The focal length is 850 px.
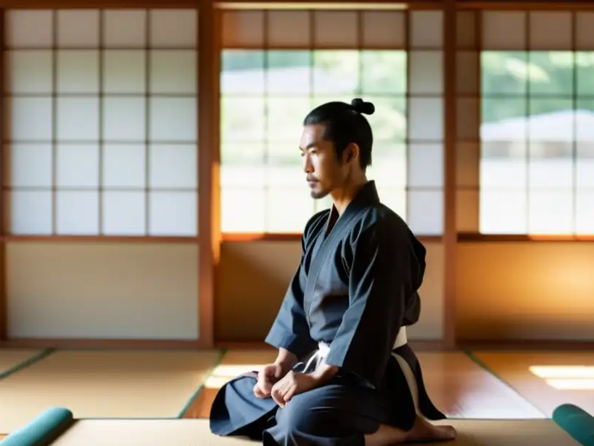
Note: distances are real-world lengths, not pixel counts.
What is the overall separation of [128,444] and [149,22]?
10.3ft

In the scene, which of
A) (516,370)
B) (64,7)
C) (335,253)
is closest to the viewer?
(335,253)

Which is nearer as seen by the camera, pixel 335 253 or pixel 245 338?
pixel 335 253

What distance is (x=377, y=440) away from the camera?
9.00ft

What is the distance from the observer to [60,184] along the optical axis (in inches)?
208

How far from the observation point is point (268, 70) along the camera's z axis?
5382mm

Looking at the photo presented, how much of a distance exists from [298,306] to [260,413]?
15.6 inches

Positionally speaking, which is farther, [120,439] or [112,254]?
[112,254]

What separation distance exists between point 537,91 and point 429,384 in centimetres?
225

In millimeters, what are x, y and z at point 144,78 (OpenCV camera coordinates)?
(-944, -897, 5263)

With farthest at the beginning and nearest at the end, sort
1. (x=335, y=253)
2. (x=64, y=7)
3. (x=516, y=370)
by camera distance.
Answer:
(x=64, y=7), (x=516, y=370), (x=335, y=253)

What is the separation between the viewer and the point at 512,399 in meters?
3.68

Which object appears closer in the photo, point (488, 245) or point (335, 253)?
point (335, 253)

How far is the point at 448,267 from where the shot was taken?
5.17 metres

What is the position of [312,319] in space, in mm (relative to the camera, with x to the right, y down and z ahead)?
(54, 324, 2855)

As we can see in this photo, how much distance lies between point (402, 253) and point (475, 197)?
2778 mm

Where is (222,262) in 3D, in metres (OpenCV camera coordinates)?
(-0.47, 0.25, 5.32)

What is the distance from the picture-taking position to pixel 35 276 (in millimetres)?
5244

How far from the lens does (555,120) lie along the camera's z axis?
5.36 m

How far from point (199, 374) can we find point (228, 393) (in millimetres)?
1315

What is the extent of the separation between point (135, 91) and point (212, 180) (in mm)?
745

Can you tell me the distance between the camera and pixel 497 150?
17.6 feet

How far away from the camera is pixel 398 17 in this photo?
529cm
